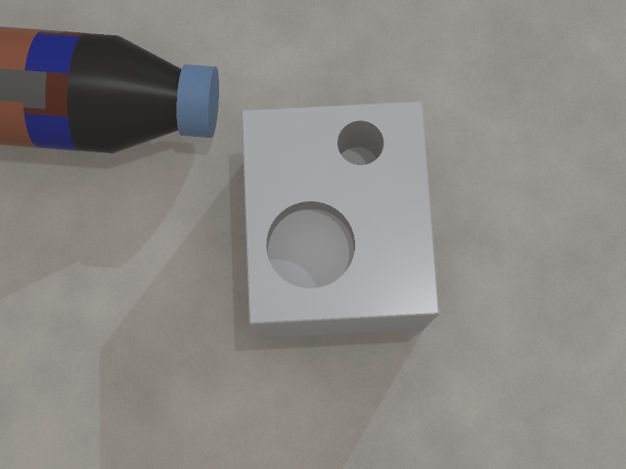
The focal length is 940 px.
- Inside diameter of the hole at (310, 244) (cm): 3
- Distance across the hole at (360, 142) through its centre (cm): 2
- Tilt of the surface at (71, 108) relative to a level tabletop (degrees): 36
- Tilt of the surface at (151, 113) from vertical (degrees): 42
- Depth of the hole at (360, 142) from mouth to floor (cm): 3
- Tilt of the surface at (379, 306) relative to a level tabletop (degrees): 0
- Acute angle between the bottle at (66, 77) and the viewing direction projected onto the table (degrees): 83
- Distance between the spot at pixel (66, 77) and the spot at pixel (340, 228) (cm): 12
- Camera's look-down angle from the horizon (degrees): 78
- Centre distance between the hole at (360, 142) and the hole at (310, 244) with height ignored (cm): 4
